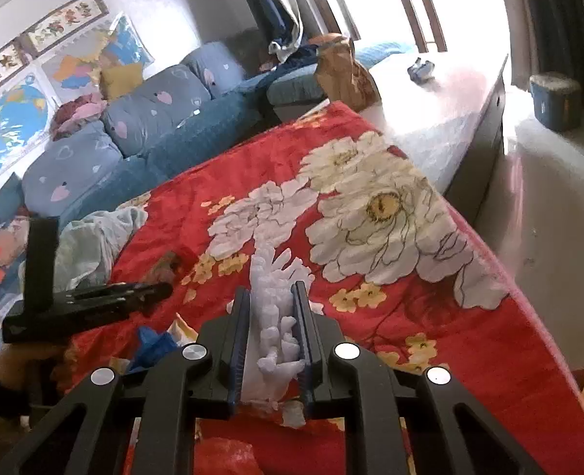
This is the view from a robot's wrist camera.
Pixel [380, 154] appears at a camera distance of 38.1 centimetres.
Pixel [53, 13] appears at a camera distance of 150.8 centimetres.
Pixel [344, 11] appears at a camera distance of 203.8 centimetres.
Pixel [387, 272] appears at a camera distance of 25.5 centimetres.
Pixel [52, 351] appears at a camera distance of 17.9 centimetres.
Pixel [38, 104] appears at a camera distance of 177.6 centimetres.
